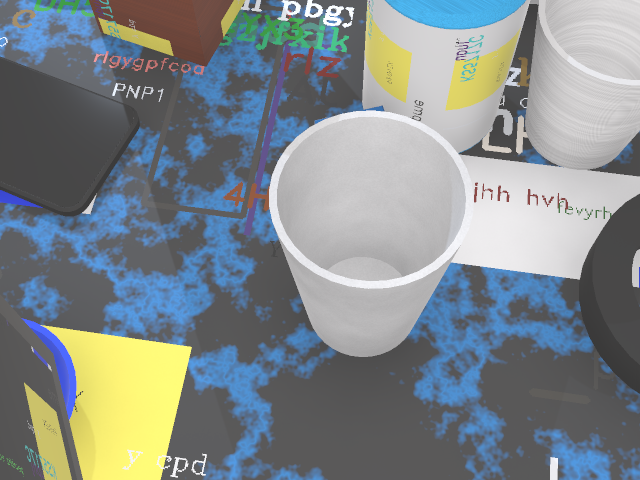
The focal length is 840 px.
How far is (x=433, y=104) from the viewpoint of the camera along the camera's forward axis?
406 mm

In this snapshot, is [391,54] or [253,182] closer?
[391,54]

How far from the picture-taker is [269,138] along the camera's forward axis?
1.508ft

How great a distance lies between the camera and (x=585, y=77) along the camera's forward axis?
37.0 cm

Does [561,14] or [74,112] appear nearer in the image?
[561,14]

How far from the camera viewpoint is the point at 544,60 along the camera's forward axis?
39.0 cm

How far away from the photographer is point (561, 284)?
1.372 ft

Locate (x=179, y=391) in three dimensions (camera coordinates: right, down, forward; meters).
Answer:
(-0.066, 0.071, 0.396)

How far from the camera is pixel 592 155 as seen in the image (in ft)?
1.414

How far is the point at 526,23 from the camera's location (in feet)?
1.619

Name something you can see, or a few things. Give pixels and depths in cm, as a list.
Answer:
- cup [369, 224]: 39.8 cm

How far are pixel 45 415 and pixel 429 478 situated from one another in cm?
19.1

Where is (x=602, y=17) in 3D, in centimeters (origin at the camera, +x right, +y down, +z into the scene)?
(14.3, -11.3, 42.7)

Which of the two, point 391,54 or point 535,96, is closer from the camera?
point 391,54

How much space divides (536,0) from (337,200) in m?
0.180

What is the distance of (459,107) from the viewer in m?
0.409

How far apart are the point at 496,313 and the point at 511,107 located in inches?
4.87

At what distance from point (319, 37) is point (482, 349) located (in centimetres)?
20.7
